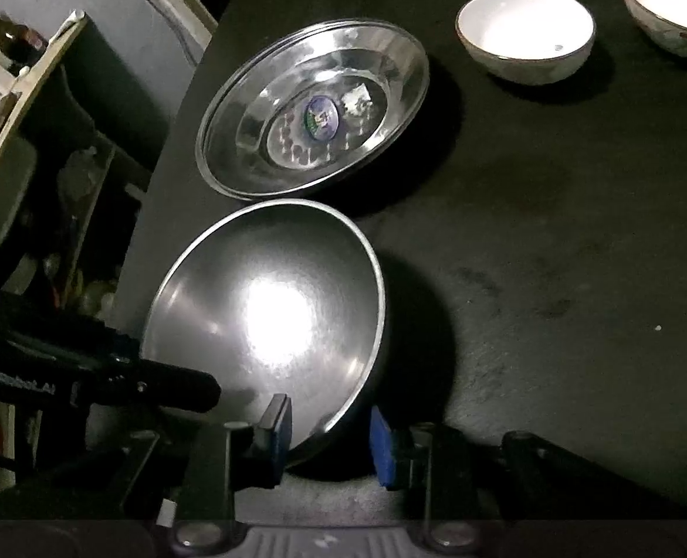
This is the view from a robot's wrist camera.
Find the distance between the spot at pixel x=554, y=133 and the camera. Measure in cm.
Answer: 22.6 cm.
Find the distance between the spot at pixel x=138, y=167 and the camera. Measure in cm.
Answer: 128.2 cm.
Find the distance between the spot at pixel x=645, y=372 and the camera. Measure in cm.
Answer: 16.1 cm.
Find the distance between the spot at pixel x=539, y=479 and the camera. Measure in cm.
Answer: 6.9 cm.
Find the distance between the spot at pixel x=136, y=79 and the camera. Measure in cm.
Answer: 106.5 cm.
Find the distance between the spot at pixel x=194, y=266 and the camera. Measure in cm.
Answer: 20.4 cm.
